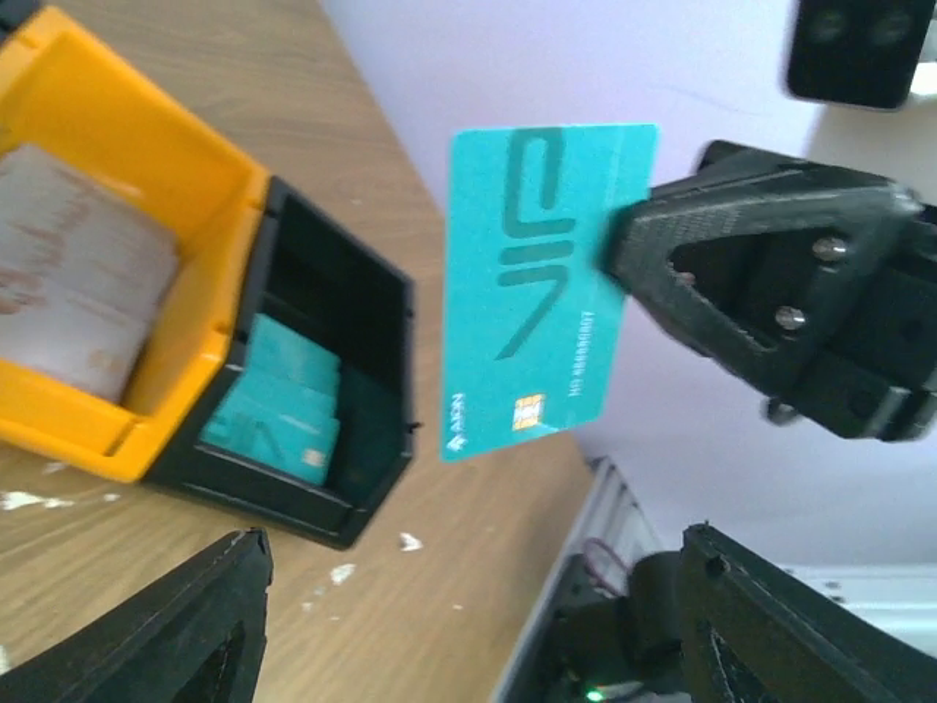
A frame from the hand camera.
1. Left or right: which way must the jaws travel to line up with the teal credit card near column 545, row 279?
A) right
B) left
A
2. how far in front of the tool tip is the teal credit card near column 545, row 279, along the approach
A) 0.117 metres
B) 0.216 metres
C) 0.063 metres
C
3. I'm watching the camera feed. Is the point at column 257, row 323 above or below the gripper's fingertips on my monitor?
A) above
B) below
A
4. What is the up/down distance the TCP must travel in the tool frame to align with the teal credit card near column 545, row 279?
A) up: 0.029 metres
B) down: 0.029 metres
A
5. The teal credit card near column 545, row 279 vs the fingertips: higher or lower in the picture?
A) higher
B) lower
A
